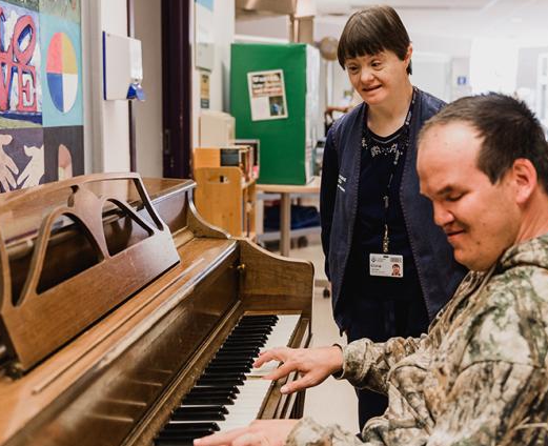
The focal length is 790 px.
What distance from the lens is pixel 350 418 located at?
3726 mm

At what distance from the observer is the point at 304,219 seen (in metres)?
8.03

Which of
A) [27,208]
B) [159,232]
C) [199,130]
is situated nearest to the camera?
[27,208]

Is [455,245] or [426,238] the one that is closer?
[455,245]

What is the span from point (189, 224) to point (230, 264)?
0.28 metres

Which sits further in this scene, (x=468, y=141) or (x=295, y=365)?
(x=295, y=365)

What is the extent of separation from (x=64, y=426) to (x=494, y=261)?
0.72 metres

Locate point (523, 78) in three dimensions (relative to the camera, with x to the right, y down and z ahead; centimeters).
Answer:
(706, -410, 2233)

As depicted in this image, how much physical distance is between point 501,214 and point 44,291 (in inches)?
30.5

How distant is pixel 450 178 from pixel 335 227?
1308 millimetres

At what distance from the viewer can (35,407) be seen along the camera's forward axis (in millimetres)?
1113

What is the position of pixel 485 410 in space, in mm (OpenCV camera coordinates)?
(300, 267, 1119)

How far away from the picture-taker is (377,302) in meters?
2.48

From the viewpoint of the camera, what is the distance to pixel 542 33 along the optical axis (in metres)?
18.0

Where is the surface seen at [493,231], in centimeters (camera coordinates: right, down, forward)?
(35, 1, 127)

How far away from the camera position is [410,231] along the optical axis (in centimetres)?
239

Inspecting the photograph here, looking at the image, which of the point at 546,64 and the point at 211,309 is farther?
the point at 546,64

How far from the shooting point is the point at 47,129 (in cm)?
270

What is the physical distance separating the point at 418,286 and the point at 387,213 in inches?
9.7

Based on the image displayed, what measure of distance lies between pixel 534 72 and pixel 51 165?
70.4ft

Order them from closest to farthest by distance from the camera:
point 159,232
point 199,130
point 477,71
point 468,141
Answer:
point 468,141 < point 159,232 < point 199,130 < point 477,71

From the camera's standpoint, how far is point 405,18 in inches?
587

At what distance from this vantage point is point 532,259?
1196 millimetres
